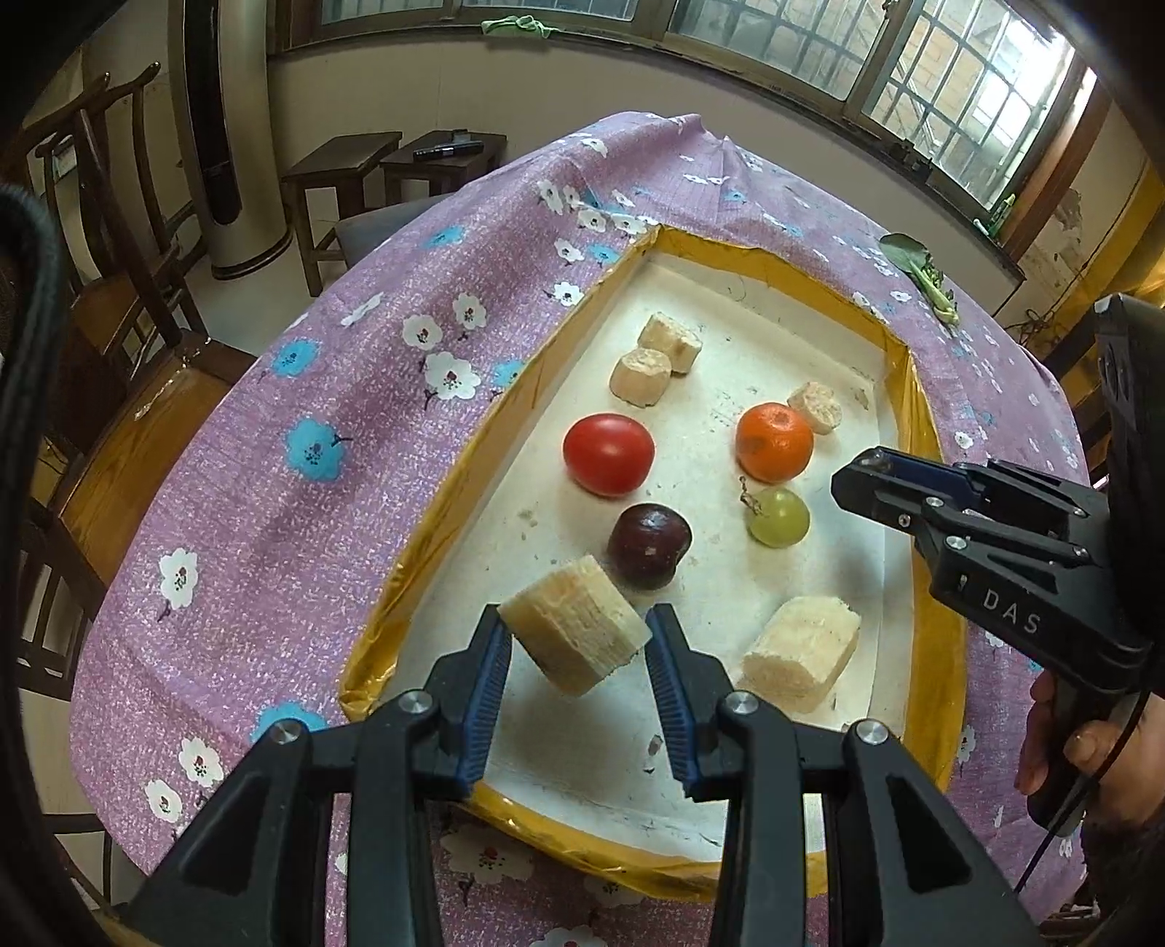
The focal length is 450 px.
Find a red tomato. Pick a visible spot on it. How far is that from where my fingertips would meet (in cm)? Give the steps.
Where the fingertips would meet: at (574, 618), depth ≈ 13.1 cm
Red tomato: at (609, 452), depth ≈ 15.2 cm
Forward = object depth - fingertip depth = 15.2 - 13.1 = 2.1 cm
Right of the fingertips ≈ 1.2 cm
Down from the fingertips ≈ -5.2 cm
Distance = √(forward² + right² + down²) = √(2.1² + 1.2² + (-5.2)²) = 5.7 cm
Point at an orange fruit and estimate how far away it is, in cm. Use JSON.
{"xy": [774, 438], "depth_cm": 17.1}
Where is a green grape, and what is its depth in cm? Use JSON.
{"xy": [778, 514], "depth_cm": 16.2}
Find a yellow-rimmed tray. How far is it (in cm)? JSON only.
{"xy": [576, 781], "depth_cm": 12.0}
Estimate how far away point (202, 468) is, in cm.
13.5
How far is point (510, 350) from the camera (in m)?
0.20
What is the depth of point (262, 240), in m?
1.17
